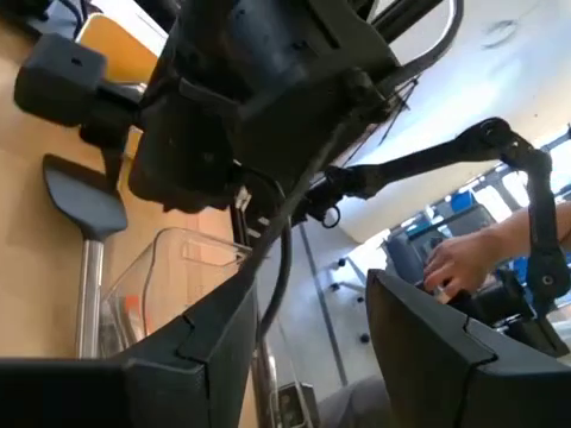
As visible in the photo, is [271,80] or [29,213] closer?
[271,80]

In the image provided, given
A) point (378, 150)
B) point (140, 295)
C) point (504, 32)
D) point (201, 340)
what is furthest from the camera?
point (378, 150)

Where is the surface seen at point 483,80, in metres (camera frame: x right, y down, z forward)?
(1.613, -1.092, 3.178)

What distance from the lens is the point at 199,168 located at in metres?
0.21

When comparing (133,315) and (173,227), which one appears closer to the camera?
(133,315)

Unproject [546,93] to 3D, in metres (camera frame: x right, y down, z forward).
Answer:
(2.071, -0.959, 3.099)

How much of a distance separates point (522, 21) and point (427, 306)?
3.63 meters

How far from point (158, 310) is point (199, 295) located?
0.222 ft

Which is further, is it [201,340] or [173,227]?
[173,227]

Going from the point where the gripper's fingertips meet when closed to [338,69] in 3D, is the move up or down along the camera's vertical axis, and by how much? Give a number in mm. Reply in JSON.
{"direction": "up", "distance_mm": 77}

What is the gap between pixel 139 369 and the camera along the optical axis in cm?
3.6

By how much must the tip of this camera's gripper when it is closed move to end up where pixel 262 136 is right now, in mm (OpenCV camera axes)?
(-17, -53, 54)

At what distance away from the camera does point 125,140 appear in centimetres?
25.9

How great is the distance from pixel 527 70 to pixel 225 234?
11.113 ft

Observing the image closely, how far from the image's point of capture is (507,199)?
3416 mm

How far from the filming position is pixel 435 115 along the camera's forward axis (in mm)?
3397

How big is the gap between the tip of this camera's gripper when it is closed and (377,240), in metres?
3.55

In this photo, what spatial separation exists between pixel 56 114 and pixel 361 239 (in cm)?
356.2

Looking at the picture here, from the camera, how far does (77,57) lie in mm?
239

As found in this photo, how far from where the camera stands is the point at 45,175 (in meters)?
0.37

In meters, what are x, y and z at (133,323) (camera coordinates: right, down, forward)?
(-0.145, 0.105, 0.360)

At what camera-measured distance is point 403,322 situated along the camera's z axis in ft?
0.27

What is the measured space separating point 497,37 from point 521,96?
521 mm

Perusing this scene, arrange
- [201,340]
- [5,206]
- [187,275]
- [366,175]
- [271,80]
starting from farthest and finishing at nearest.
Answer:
1. [366,175]
2. [187,275]
3. [5,206]
4. [271,80]
5. [201,340]

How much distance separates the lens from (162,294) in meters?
0.41

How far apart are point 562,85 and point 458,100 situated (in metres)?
0.73

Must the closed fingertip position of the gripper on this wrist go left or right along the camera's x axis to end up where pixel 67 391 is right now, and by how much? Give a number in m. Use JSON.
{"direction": "left", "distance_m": 0.027}
